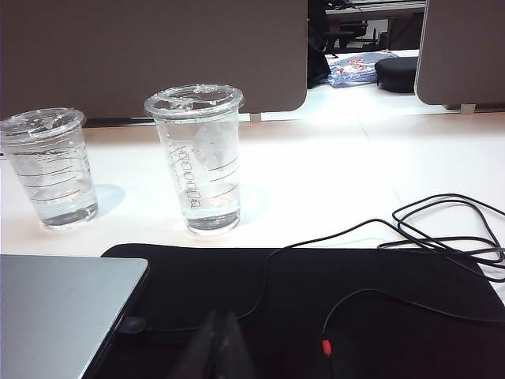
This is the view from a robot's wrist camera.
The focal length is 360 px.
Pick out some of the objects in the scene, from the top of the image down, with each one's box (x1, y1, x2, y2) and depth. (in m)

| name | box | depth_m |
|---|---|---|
| clear plastic bag | [327, 51, 398, 88] | 0.938 |
| clear plastic cup | [144, 84, 243, 235] | 0.325 |
| clear plastic cup | [0, 108, 98, 230] | 0.375 |
| black cable | [145, 193, 505, 332] | 0.354 |
| black desk mat | [97, 244, 505, 379] | 0.264 |
| silver laptop | [0, 255, 148, 379] | 0.278 |

